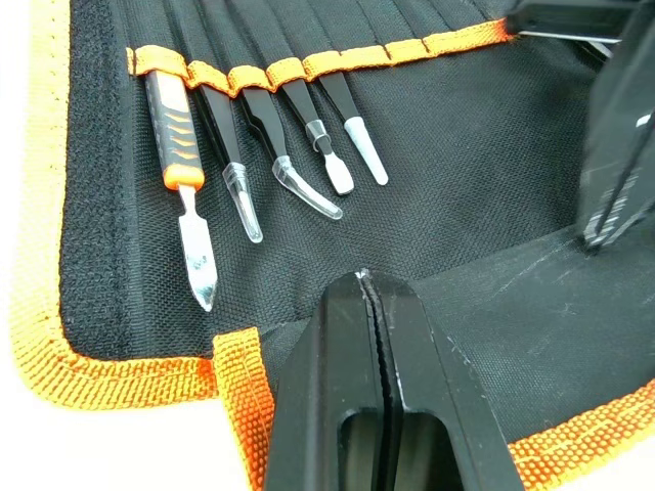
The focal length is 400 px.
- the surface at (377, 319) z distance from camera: 7.6 centimetres
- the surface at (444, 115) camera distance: 13.5 centimetres
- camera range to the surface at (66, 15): 12.2 centimetres
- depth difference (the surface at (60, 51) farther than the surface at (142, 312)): 2.9 centimetres
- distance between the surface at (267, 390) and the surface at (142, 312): 3.2 centimetres
